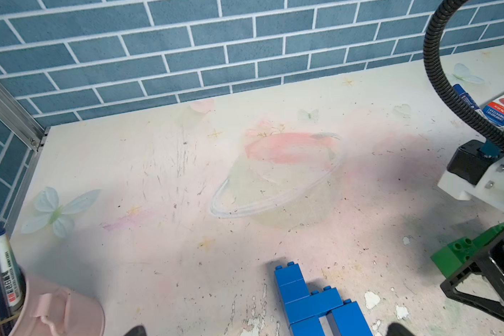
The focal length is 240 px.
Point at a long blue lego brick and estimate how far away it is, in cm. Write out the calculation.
Location: (351, 331)
Edge pixels: (333, 333), (364, 318)
Apparent span = sqrt((364 - 333)^2 + (333 - 318)^2) = 34 px
Physical span ≈ 3.7 cm
Distance from the camera = focal length * physical span / apparent span = 240 * 3.7 / 34 = 26.1 cm
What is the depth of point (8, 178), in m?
0.455
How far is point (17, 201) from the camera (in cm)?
44.3
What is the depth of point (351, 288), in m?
0.309
